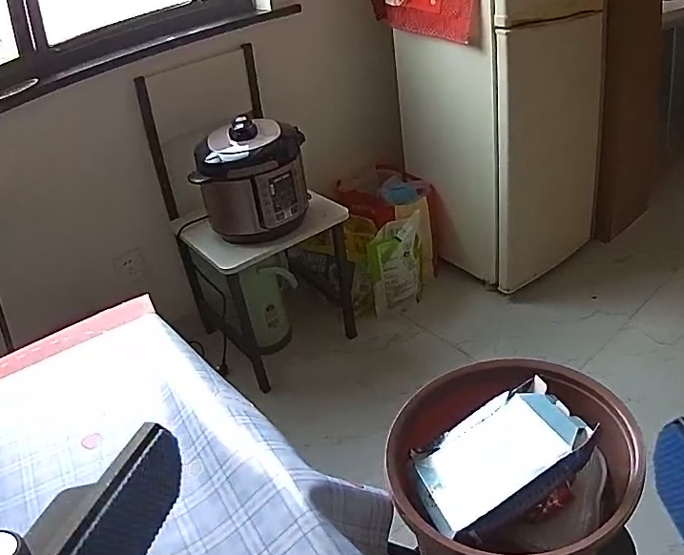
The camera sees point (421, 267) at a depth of one hundred eighty-six centimetres.
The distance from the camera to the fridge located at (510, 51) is one hundred thirty-eight centimetres.
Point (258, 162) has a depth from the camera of one hundred thirty-five centimetres.
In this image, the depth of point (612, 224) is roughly one hundred ninety-six centimetres.
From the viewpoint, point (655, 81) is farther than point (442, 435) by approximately one hundred eighteen centimetres.
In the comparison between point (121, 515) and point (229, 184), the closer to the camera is point (121, 515).
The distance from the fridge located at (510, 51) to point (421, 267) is seventy-five centimetres.
